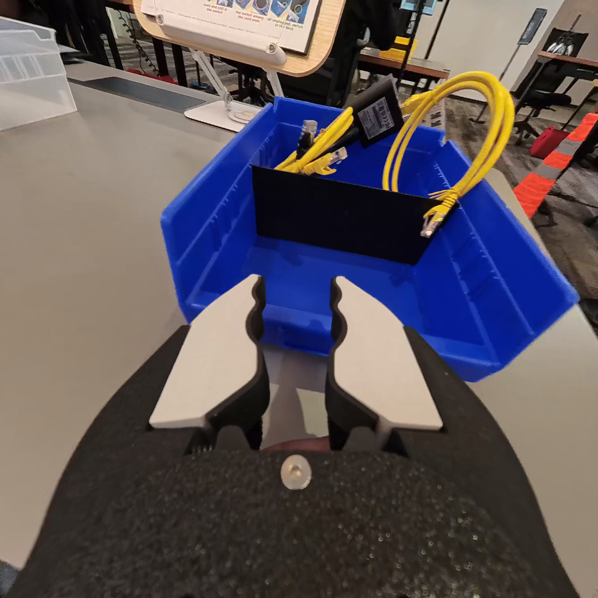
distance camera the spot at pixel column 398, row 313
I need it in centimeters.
23.9 cm
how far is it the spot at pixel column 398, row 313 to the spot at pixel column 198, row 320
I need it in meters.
0.196 m
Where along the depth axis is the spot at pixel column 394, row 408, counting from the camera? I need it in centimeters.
6.5 cm
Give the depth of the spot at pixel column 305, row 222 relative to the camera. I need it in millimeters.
265 mm
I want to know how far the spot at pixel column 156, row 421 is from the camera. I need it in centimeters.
6.1 cm
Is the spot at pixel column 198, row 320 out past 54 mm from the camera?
yes
